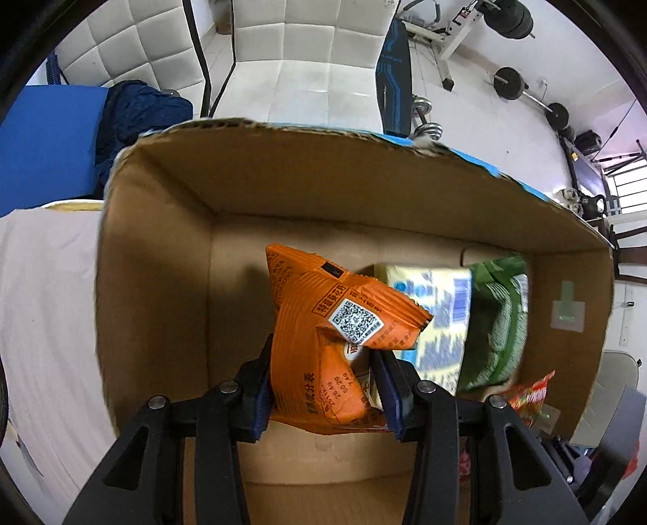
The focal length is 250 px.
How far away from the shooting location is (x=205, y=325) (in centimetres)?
15.0

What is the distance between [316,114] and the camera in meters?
0.498

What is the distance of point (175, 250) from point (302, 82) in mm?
605

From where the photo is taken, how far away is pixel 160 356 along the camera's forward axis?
0.097 meters

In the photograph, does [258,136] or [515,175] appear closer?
[258,136]

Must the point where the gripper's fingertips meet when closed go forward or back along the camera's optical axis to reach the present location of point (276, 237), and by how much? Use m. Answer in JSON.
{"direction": "forward", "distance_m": 0.033}

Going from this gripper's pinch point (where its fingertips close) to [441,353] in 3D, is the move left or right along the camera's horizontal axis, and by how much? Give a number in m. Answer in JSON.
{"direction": "right", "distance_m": 0.070}

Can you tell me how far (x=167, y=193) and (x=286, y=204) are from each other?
0.224 feet

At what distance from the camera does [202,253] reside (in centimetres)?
14.2

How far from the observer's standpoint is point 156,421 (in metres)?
0.052

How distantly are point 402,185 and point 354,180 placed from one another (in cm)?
2.1

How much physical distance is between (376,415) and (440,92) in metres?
1.564

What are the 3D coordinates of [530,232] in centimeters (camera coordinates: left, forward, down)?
(-14.4, 12.9, -2.9)

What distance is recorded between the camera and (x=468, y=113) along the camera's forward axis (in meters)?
1.042

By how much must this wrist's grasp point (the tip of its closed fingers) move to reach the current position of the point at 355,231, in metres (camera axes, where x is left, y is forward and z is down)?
(-0.021, 0.041, -0.065)

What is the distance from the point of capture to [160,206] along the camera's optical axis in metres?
0.090

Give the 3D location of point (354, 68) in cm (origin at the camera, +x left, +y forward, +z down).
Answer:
(-7.7, 50.3, -56.3)

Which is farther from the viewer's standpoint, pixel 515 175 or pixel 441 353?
pixel 515 175

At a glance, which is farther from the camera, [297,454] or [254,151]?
[297,454]

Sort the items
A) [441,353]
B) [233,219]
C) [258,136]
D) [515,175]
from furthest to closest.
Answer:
[515,175] → [233,219] → [441,353] → [258,136]

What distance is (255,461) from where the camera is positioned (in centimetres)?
15.7

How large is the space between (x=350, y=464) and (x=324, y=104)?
2.185 ft

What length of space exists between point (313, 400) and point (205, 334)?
0.106 meters

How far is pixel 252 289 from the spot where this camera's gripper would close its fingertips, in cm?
6.2

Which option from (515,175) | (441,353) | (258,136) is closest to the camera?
(258,136)

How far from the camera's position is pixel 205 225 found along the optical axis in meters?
0.141

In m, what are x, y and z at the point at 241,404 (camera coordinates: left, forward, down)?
(0.027, 0.068, 0.042)
